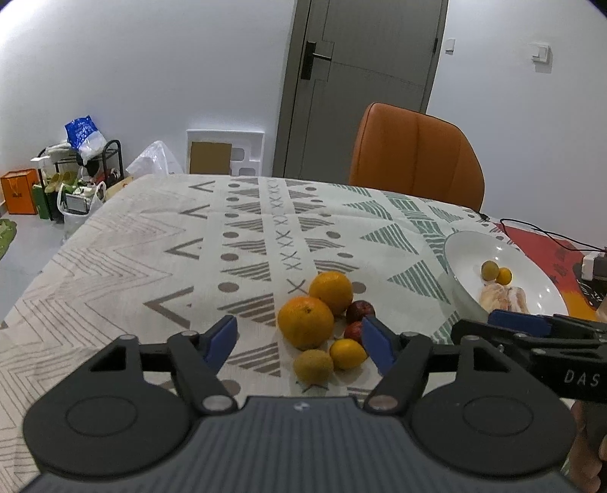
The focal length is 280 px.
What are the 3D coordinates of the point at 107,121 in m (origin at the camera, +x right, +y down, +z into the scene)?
(-1.209, -0.823, 1.315)

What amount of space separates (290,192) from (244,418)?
1.339 ft

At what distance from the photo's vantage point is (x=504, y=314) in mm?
185

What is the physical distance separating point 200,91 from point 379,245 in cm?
149.4

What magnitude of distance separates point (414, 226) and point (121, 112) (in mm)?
1759

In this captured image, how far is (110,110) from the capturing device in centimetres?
127.8

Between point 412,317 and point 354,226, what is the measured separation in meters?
0.16

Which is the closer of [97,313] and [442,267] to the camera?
[97,313]

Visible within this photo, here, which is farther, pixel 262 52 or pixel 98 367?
pixel 262 52

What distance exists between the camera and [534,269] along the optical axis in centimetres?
31.1

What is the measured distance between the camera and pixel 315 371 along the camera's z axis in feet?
0.60

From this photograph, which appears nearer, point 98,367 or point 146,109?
point 98,367

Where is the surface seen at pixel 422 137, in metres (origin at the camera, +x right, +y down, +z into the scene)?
(0.357, -0.342, 0.732)

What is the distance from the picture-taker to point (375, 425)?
0.168 feet

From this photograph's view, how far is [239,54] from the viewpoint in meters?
1.24

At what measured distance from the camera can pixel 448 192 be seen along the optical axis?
78.1cm

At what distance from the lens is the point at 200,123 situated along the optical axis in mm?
1442

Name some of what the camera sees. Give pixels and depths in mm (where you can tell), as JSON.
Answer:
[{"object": "orange chair", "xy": [415, 156], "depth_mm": 744}, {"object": "grey door", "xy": [360, 76], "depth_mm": 1365}, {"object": "rack", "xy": [112, 152], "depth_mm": 1347}, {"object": "small yellow-orange citrus", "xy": [347, 354], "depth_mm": 196}, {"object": "cable", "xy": [549, 234]}]
